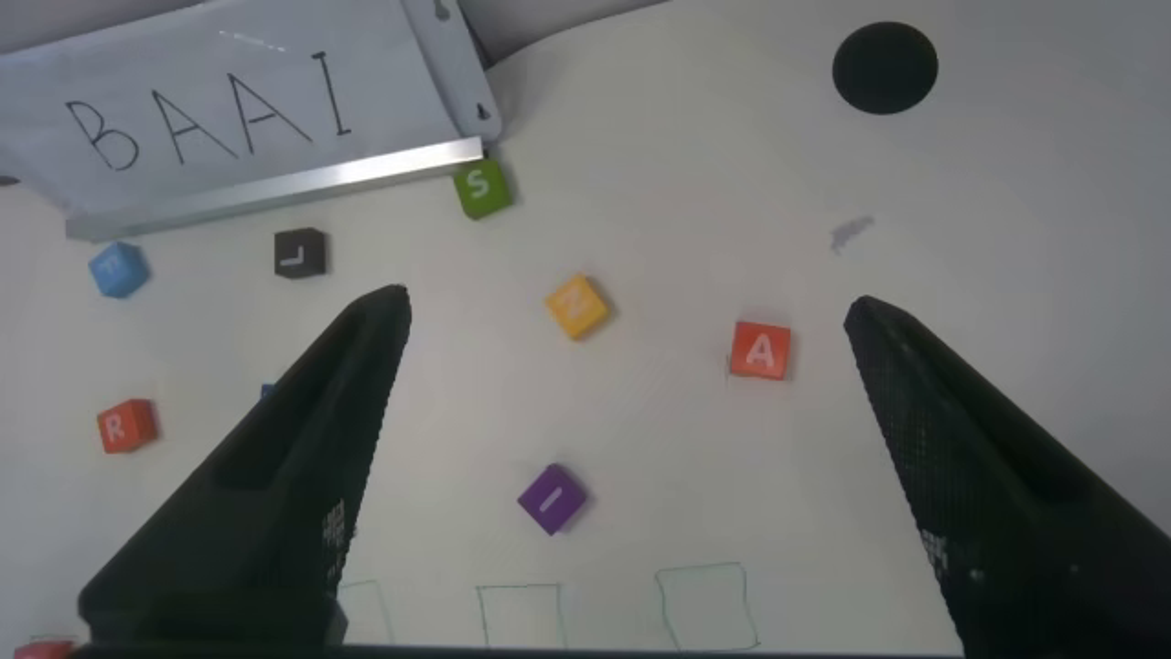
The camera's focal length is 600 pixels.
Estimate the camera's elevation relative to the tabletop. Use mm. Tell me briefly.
The lens's height over the tabletop is 362 millimeters.
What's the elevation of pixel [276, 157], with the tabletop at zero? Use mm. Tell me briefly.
Relative to the tabletop, the height of pixel [276, 157] is 31 millimeters.
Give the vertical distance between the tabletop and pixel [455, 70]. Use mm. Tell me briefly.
Measured up from the tabletop, pixel [455, 70] is at 55 millimeters.
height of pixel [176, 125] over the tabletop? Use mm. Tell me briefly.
Pixel [176, 125] is 63 millimeters above the tabletop.
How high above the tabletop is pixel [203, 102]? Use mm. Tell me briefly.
Measured up from the tabletop, pixel [203, 102] is at 71 millimeters.
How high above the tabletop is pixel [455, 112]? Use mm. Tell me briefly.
Measured up from the tabletop, pixel [455, 112] is at 32 millimeters.
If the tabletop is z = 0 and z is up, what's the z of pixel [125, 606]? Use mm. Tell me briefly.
Pixel [125, 606] is 308 millimeters above the tabletop.
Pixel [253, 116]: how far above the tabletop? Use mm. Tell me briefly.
Measured up from the tabletop, pixel [253, 116] is at 59 millimeters.
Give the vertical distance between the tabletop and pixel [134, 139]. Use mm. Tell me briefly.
Pixel [134, 139] is 61 millimeters above the tabletop.
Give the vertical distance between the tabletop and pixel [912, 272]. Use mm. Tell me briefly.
Measured up from the tabletop, pixel [912, 272] is at 0 millimeters.
